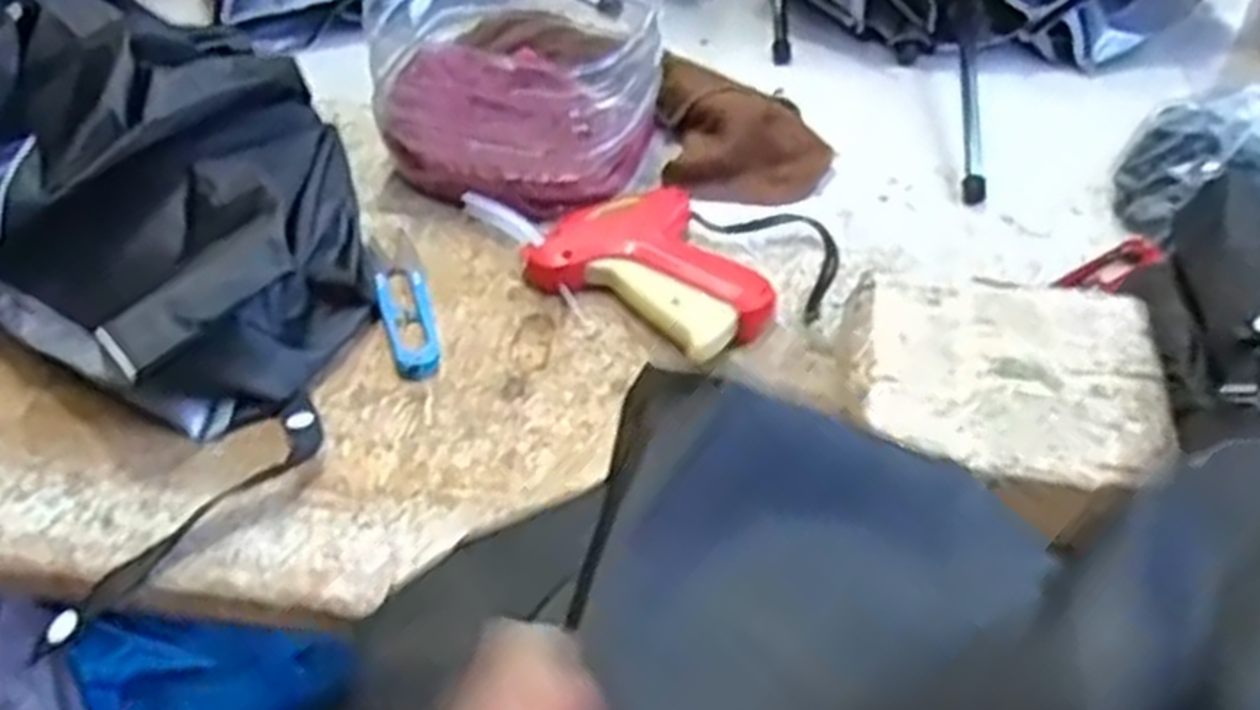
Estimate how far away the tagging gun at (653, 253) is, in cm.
60.3
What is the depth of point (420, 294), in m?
0.590
